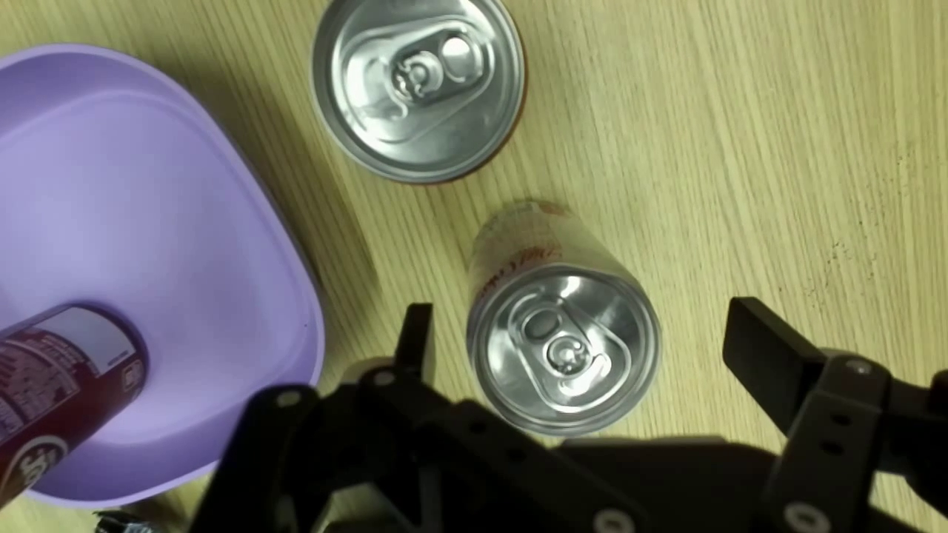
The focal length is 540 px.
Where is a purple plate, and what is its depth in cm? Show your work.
Location: (143, 232)
Edge pixels: (110, 50), (190, 478)
Size in pixels = sqrt((190 - 110)**2 + (478 - 50)**2) = 435 px
Actual size ~ 18.4 cm
Depth = focal length * actual size / size in pixels = 540 * 18.4 / 435 = 22.8 cm
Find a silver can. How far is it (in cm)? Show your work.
Location: (564, 334)
Edge pixels: (483, 389), (616, 261)
Size in pixels = sqrt((616 - 483)**2 + (389 - 261)**2) = 185 px
Actual size ~ 5.4 cm
Depth = focal length * actual size / size in pixels = 540 * 5.4 / 185 = 15.8 cm
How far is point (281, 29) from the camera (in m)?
0.230
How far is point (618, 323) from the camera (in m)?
0.153
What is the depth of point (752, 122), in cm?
23.9
